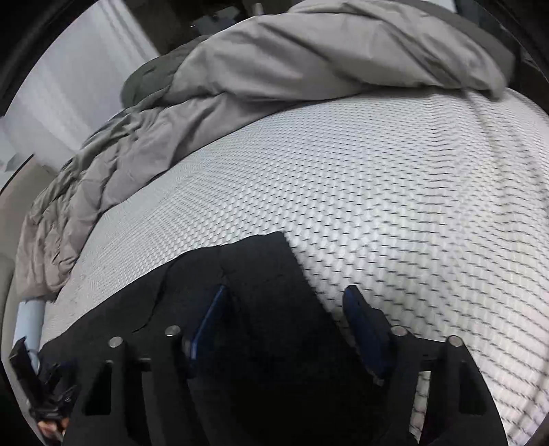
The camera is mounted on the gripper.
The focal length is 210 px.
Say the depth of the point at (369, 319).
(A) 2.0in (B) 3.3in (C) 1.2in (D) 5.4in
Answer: B
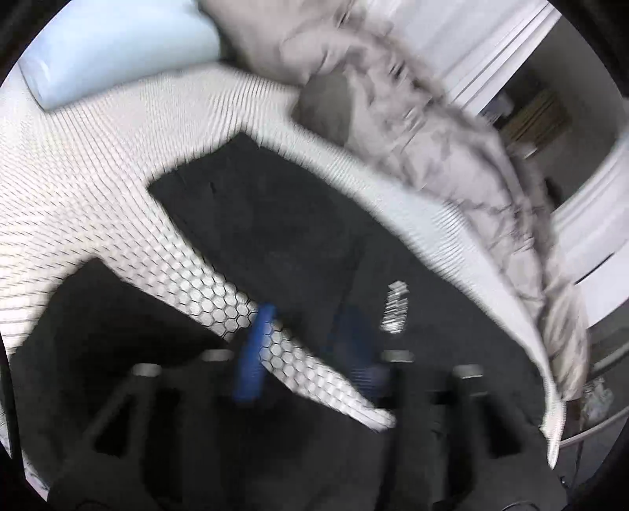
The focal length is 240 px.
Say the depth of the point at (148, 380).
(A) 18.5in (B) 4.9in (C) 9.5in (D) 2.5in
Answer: D
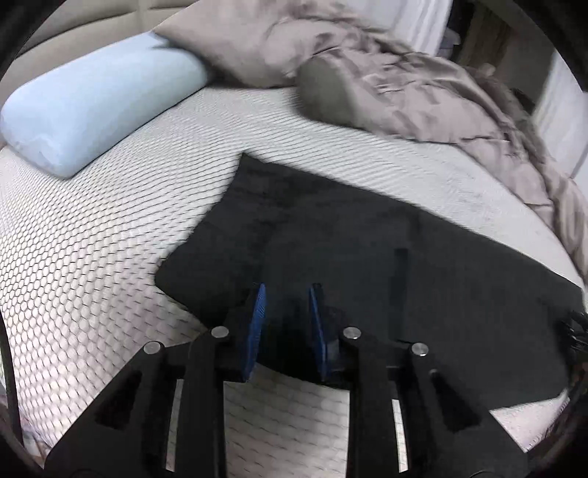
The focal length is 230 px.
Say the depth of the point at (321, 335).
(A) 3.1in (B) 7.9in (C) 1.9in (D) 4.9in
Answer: A
